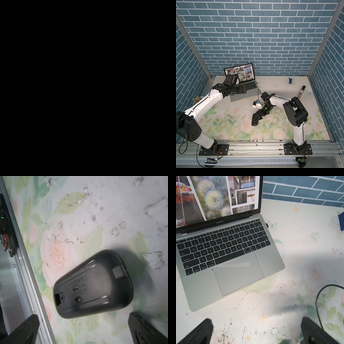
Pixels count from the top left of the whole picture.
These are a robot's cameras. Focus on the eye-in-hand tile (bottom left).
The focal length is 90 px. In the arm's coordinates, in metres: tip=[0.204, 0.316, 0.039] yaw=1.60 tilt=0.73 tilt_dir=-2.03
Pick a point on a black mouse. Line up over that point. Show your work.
Black mouse: pixel (94, 284)
Where the gripper would land: (86, 312)
Gap right in the image ~ 0.009 m
Gap up in the image ~ 0.032 m
Image right, in the arm's axes = (cos(yaw), sin(yaw)) = (cos(1.60), sin(1.60)) = (-0.029, 1.000)
Image up, in the arm's axes = (-sin(yaw), cos(yaw)) = (-1.000, -0.029)
Move = gap right * image right + gap up * image up = 0.009 * (-0.029, 1.000) + 0.032 * (-1.000, -0.029) = (-0.032, 0.008) m
Goal = tip + move = (0.204, 0.316) + (-0.032, 0.008) = (0.172, 0.324) m
Distance to move = sqrt((-0.032)**2 + 0.008**2) = 0.033 m
Already lined up (within 0.02 m)? 0.033 >= 0.02, so no
